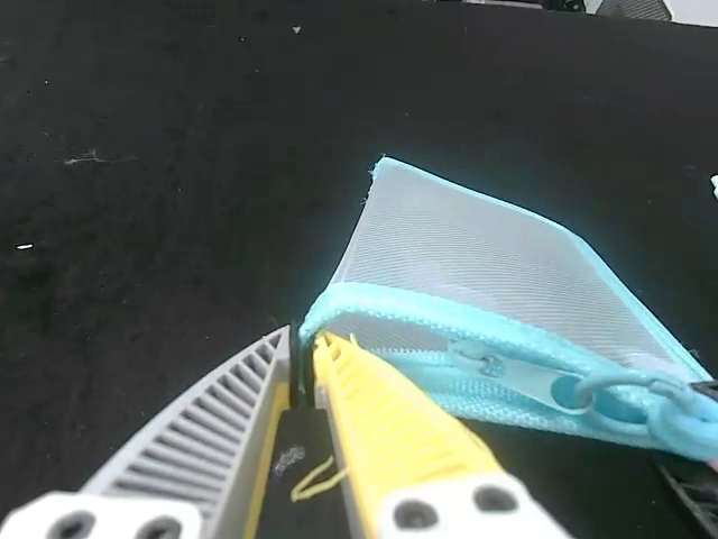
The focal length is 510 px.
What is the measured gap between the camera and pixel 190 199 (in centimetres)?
30.7

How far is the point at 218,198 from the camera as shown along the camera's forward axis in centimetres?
30.6

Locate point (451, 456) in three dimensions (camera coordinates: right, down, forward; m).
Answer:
(0.017, 0.033, 0.090)

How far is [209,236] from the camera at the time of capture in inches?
11.38

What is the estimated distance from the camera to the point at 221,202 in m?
0.304

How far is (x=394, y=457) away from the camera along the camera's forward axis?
0.091 metres

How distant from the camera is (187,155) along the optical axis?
32.9cm

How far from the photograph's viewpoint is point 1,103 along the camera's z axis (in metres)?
0.356

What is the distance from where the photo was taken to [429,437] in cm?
9.5

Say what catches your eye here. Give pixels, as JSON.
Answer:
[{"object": "zipper slider", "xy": [567, 393]}]

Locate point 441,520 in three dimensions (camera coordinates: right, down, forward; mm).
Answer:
(12, 35, 72)
